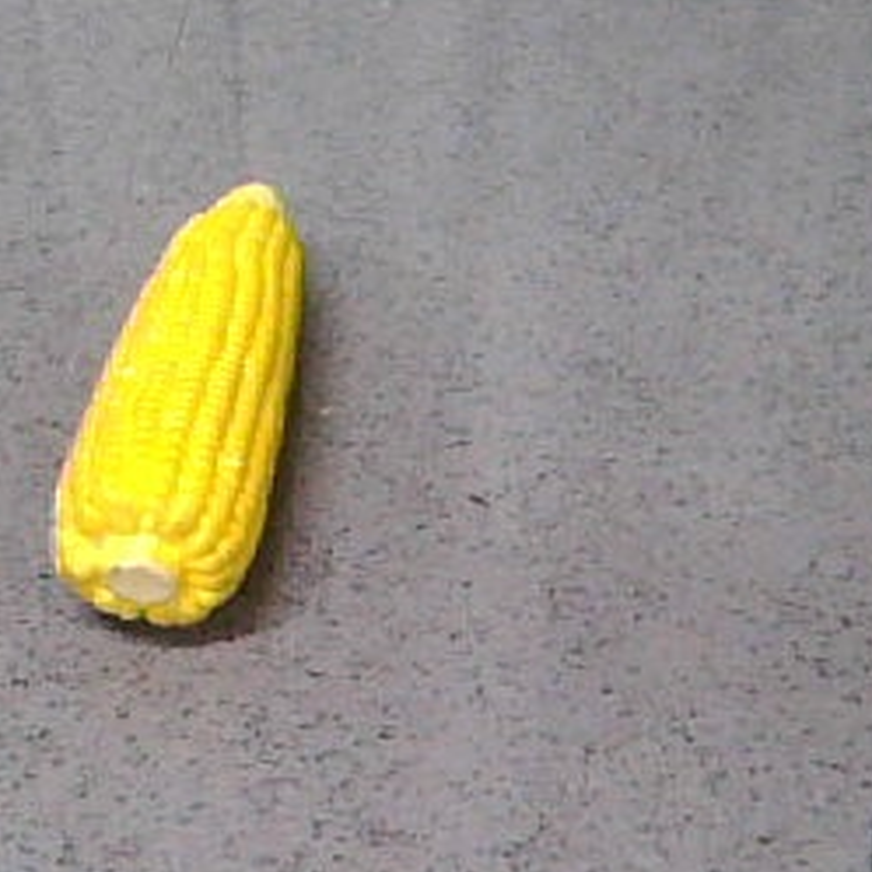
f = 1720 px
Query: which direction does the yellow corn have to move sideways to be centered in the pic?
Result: right
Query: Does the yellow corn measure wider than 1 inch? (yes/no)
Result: yes
